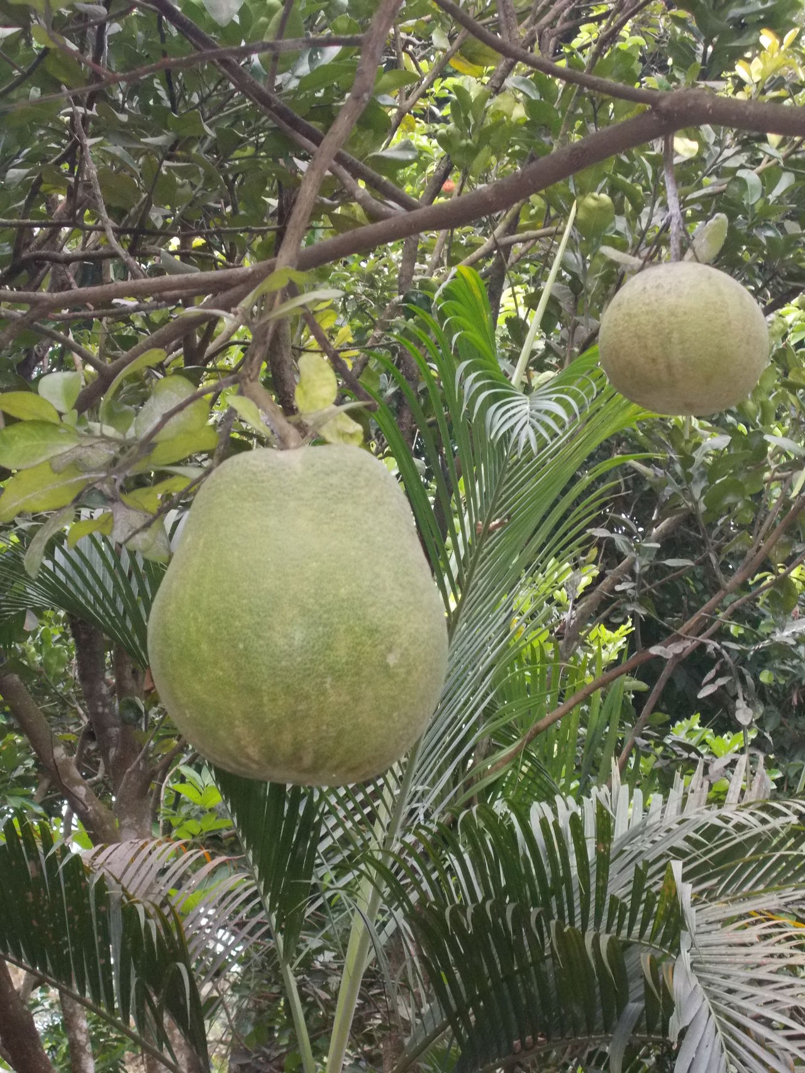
Let me know whether the large green pomelo at 300,618 exceeds 4.6 in in width.
1. Yes
2. No
1
Find the depth of the large green pomelo at 300,618.
1. 34.5 in
2. 18.7 in
3. 117.3 in
4. 63.6 in
1
How broad is the thin twig at 99,198, in inches?
0.2 in
Estimate the real-world distance between the thin twig at 99,198 and the large green pomelo at 300,618.
1. 22.4 in
2. 34.8 in
3. 14.5 in
1
